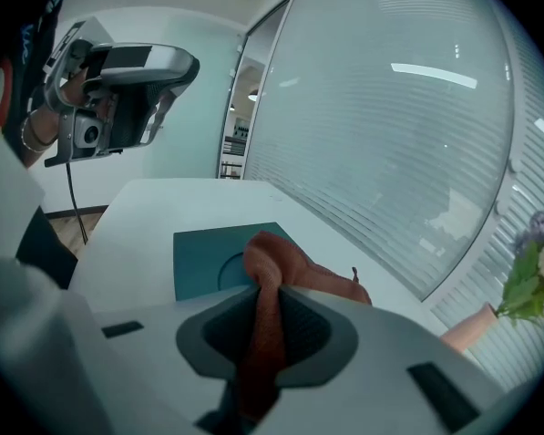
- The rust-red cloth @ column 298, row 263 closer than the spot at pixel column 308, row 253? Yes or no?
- Yes
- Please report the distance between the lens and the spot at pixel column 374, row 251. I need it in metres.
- 0.338 metres
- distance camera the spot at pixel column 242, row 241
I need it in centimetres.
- 16.9 centimetres
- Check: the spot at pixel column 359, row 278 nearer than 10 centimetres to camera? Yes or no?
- No
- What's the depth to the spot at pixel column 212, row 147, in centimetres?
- 148.5 centimetres
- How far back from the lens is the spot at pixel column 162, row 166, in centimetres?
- 126.5 centimetres
